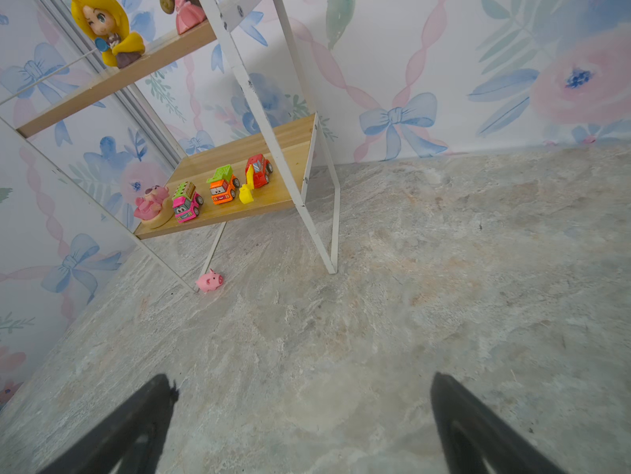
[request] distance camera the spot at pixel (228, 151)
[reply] 471 mm
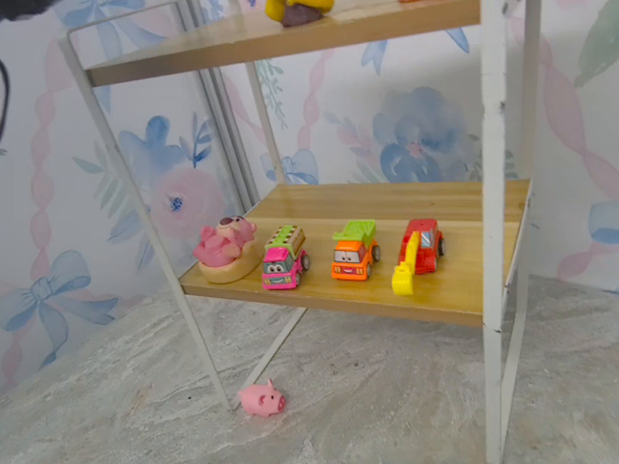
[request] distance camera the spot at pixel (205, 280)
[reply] 433 mm
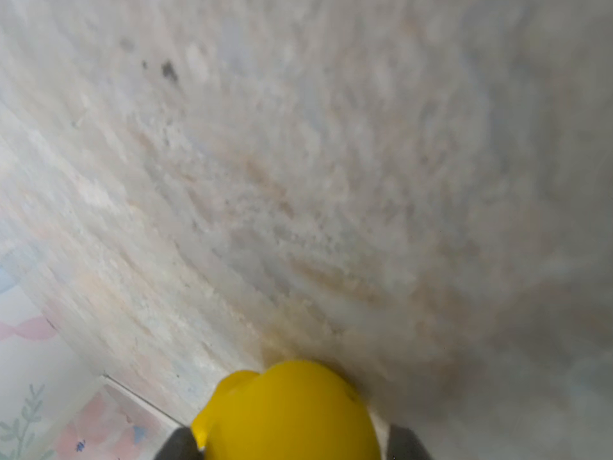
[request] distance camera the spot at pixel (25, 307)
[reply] 457 mm
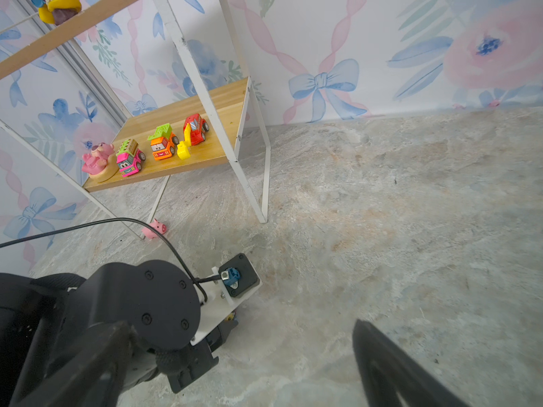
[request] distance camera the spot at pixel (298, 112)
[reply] 571 mm
